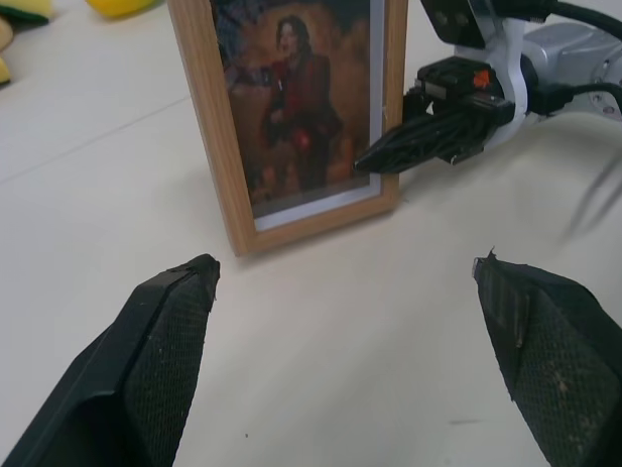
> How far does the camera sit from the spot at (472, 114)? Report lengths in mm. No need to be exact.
The camera is 239 mm from the spot at (472, 114).
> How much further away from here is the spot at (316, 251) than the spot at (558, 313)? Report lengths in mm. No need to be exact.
Roughly 196 mm.
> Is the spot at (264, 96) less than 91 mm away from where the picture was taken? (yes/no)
No.
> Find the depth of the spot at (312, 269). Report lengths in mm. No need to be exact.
255 mm or so.
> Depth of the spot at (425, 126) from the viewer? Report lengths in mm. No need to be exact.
Close to 237 mm.
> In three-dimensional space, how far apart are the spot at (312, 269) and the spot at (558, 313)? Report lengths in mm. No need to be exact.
Around 193 mm.
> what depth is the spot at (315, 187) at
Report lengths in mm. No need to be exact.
Somewhere near 245 mm.
